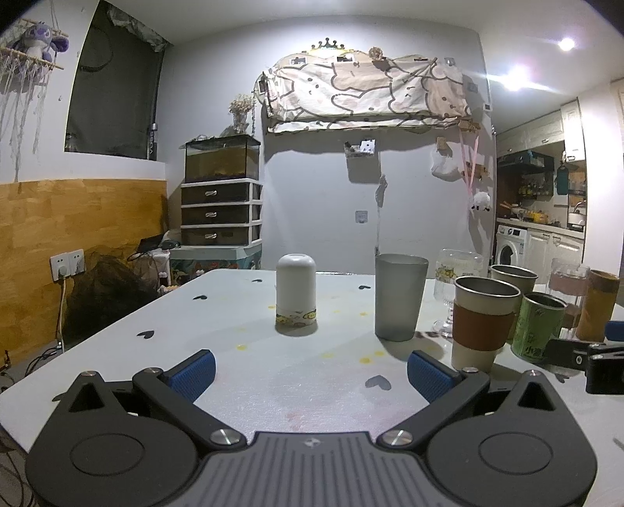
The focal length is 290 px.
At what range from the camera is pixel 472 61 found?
984 mm

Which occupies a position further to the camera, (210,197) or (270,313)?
(210,197)

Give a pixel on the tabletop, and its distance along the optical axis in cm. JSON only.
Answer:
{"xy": [117, 335], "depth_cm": 38.0}

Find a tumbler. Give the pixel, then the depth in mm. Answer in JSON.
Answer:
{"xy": [399, 296], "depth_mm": 377}

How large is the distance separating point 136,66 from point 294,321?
1.610m

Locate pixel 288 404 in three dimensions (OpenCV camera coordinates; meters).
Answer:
(-0.022, 0.116, 0.266)

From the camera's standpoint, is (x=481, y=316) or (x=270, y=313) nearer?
(x=481, y=316)

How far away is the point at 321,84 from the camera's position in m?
1.131

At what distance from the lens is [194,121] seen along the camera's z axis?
4.165 ft

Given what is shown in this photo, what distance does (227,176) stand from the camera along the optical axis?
1162mm

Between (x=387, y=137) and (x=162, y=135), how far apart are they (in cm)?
117.9

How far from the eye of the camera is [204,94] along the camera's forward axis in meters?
1.226

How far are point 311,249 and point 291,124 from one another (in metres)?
0.599

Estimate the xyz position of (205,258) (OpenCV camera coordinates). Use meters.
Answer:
(-0.431, -0.108, 1.138)

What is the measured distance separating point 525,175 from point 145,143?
12.680 feet

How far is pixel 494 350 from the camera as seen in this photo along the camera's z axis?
28.3 cm

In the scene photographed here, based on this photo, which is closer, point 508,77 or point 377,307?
point 377,307

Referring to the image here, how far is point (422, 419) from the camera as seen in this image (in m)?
0.067

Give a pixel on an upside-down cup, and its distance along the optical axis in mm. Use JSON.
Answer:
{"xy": [295, 295], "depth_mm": 438}

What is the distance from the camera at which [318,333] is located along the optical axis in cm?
42.5
